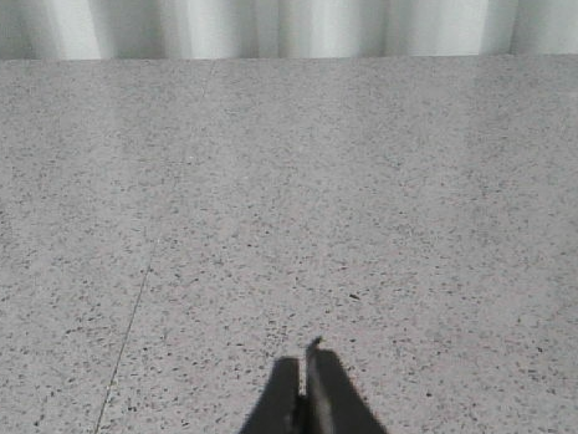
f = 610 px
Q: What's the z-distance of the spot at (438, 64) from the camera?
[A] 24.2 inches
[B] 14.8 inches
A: A
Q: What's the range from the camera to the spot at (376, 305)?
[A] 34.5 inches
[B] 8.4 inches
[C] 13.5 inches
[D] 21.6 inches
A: C
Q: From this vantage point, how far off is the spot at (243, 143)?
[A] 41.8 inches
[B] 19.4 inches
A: B
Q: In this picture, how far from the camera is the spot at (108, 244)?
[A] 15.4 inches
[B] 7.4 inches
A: A
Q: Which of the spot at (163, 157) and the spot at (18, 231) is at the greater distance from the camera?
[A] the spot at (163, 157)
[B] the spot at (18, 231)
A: A
